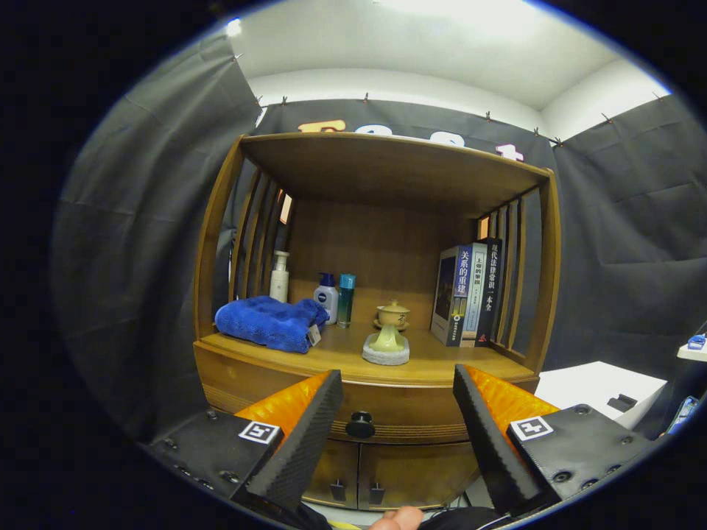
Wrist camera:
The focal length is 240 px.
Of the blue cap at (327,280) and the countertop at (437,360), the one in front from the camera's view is the countertop.
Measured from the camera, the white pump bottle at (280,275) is 60.7 cm away.
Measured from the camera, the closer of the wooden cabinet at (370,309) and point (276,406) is point (276,406).
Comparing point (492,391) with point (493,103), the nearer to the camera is point (492,391).
